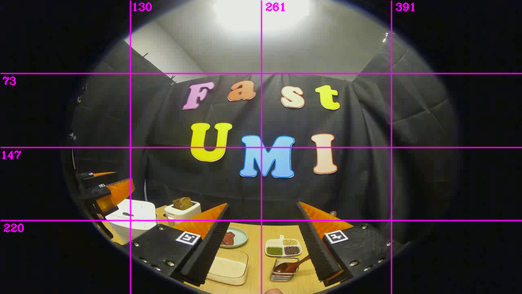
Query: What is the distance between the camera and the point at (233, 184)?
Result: 0.809 m
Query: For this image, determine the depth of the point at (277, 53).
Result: 1.316 m
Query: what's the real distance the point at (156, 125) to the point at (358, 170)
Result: 1.632 m
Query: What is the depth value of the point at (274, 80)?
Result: 1.017 m
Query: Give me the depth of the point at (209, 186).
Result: 0.810 m
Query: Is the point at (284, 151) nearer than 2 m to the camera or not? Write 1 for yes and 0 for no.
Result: 1
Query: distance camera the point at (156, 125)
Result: 0.845 m
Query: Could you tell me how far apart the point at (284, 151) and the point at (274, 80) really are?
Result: 0.739 m
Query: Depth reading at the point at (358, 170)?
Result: 0.691 m
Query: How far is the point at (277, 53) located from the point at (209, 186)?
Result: 1.938 m
